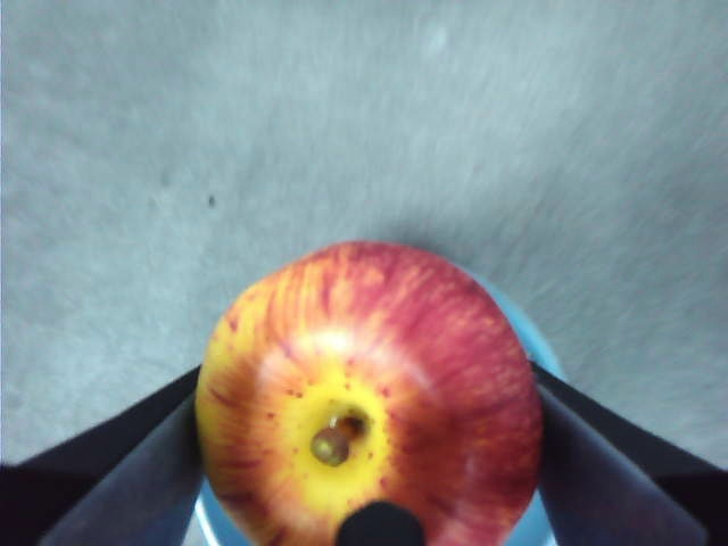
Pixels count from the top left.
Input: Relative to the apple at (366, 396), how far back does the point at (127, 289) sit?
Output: by 14.5 centimetres
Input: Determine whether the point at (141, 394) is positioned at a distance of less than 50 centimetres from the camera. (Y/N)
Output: Y
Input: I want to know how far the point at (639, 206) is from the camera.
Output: About 22.7 centimetres.
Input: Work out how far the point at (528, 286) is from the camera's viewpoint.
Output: About 22.4 centimetres from the camera.
